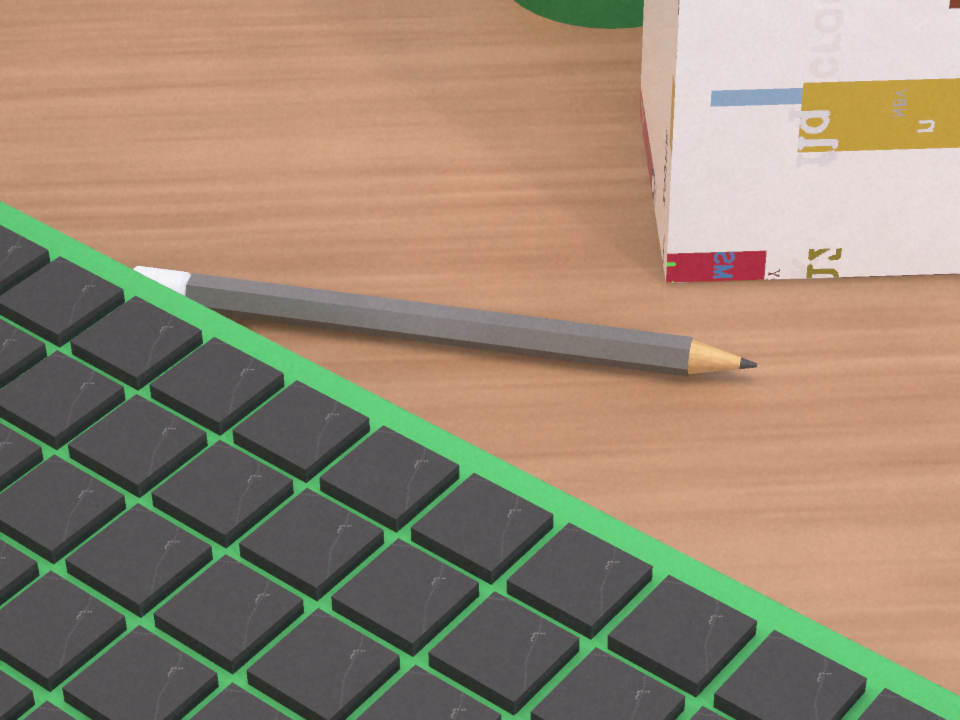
Would you say the spot at <805, 438> lies more than 50 cm from where the camera is? Answer: nope
What's the length of the vector from the pencil at <450, 325> to the spot at <653, 202>? Reply in plain English. Answer: approx 5.9 cm
What is the direct line distance between the spot at <223, 426> and the spot at <786, 160>? Reply in plain English. Answer: I'd say 11.4 cm.
